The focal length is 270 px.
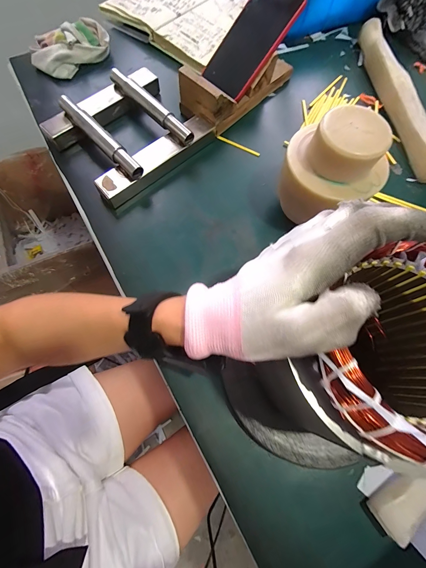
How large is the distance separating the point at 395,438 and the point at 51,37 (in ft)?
2.168

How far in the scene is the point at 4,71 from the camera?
888 millimetres

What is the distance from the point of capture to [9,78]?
910mm

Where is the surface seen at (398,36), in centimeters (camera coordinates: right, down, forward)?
(36.1, -48.6, 51.4)

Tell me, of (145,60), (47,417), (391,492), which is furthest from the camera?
(145,60)

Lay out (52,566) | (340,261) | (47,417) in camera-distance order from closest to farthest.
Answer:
1. (340,261)
2. (52,566)
3. (47,417)

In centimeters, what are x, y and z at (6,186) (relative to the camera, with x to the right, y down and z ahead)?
(-63.1, -29.7, 77.4)

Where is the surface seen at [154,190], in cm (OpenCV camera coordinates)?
(-8.7, -13.9, 38.6)

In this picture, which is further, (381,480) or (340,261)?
(381,480)

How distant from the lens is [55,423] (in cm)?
42.1

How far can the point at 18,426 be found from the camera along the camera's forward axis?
41.0cm

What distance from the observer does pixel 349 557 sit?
0.265m

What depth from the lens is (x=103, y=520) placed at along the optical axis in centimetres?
38.8

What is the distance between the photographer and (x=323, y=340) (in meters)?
0.142

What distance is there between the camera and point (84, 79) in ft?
1.469

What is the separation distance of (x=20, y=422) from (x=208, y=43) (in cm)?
70.8

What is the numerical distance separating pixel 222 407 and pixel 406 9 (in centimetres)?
75.1

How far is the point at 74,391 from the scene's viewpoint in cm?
45.8

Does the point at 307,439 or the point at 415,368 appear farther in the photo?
the point at 307,439

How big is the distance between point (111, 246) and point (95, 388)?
0.257 meters

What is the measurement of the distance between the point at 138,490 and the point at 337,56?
83.0 cm

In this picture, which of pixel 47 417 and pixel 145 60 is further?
pixel 145 60

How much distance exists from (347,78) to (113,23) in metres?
0.449
